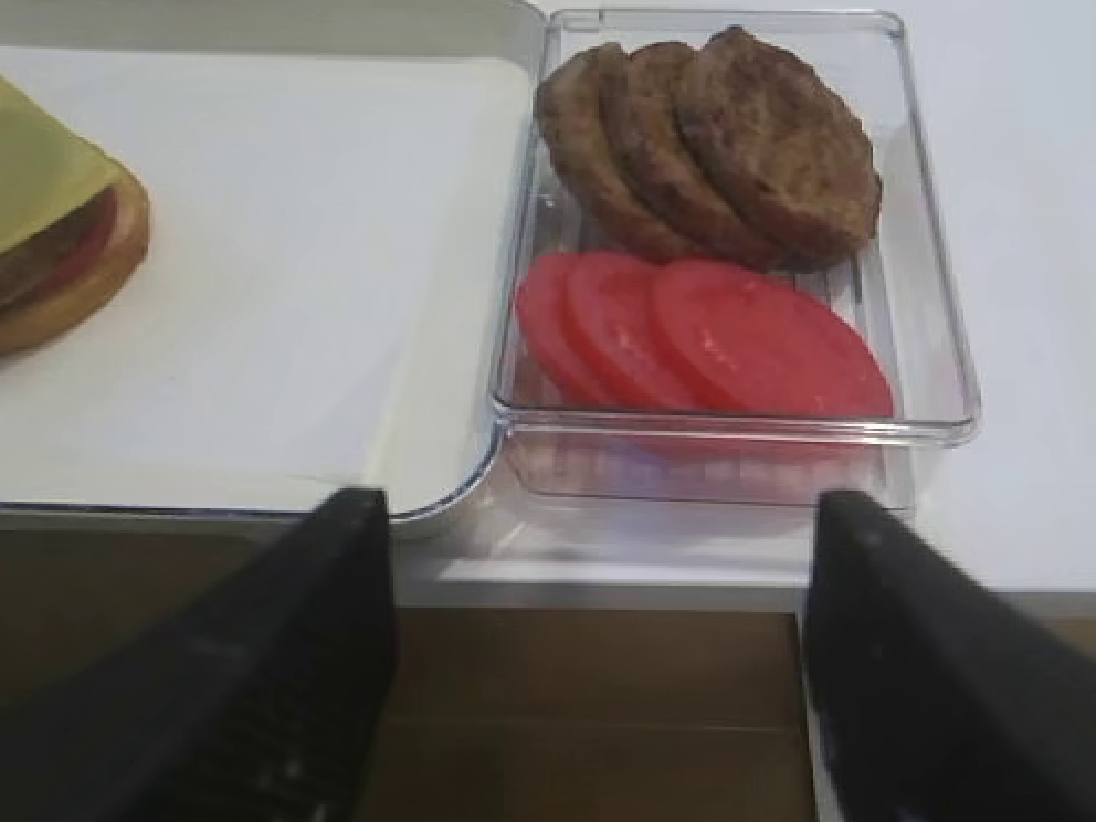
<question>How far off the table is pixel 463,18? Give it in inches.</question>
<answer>0.6 inches</answer>
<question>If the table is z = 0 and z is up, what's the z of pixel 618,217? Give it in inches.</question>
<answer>1.7 inches</answer>
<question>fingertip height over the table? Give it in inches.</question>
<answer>6.9 inches</answer>
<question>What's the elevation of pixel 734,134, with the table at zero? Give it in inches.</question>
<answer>2.2 inches</answer>
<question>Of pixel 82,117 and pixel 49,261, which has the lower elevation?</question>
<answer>Pixel 82,117</answer>
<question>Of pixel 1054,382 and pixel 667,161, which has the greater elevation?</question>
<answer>Pixel 667,161</answer>
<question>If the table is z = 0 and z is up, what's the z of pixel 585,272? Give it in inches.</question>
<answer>1.7 inches</answer>
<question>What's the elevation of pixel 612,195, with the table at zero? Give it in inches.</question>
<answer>1.9 inches</answer>
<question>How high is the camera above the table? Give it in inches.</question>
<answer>11.3 inches</answer>
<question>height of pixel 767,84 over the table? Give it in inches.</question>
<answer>1.7 inches</answer>
